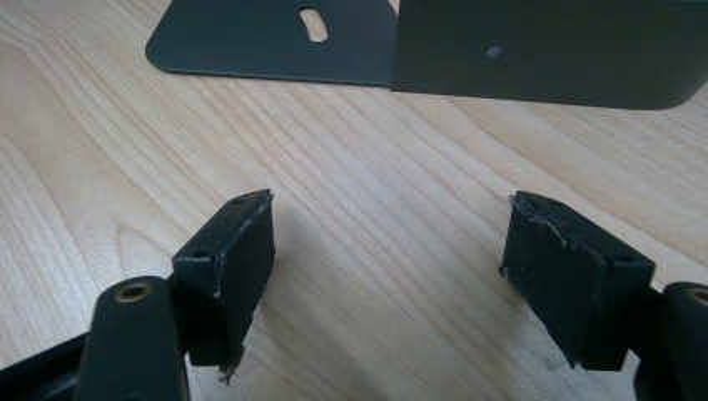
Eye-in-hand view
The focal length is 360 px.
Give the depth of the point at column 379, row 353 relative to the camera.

9.4 cm.

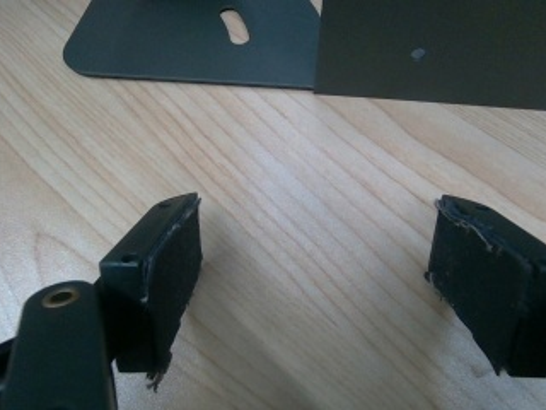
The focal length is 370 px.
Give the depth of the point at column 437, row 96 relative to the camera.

13.5 cm.

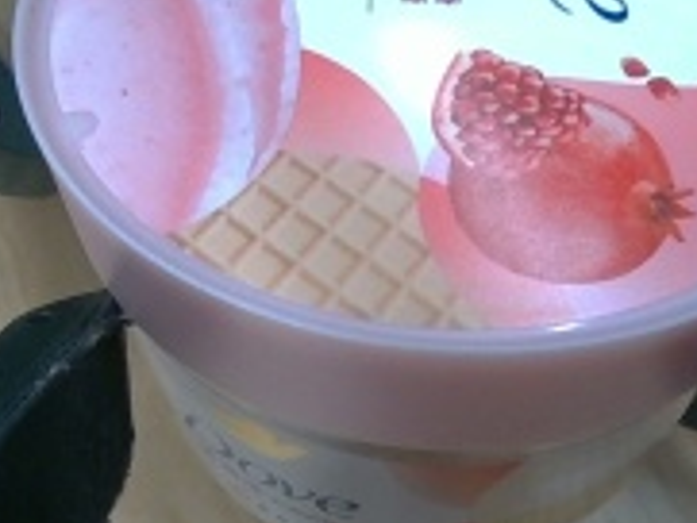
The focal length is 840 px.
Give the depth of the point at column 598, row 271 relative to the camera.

6.5 cm.

